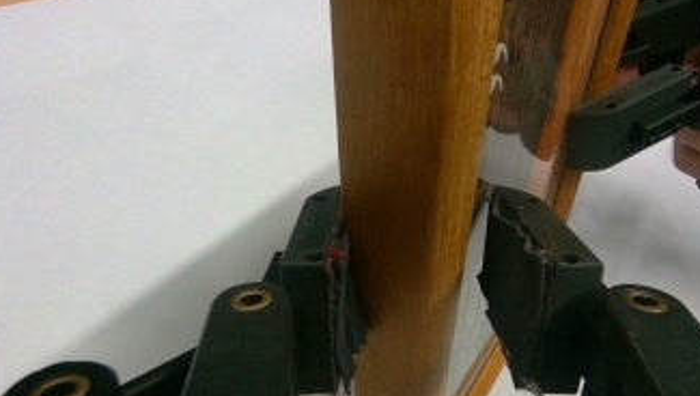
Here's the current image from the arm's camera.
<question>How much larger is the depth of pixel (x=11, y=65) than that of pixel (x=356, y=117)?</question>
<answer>About 0.210 metres.</answer>
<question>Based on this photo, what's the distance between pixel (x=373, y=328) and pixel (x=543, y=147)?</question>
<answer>About 0.076 metres.</answer>
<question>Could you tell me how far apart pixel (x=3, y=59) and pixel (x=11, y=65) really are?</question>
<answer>About 0.008 metres.</answer>
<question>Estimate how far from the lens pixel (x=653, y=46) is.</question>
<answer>About 0.180 metres.</answer>
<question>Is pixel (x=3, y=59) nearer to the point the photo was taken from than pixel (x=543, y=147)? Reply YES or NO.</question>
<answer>NO.</answer>
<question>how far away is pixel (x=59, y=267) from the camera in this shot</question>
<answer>About 0.200 metres.</answer>
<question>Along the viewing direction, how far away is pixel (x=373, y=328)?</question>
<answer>About 0.094 metres.</answer>
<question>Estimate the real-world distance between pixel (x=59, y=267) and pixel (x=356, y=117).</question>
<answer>About 0.181 metres.</answer>
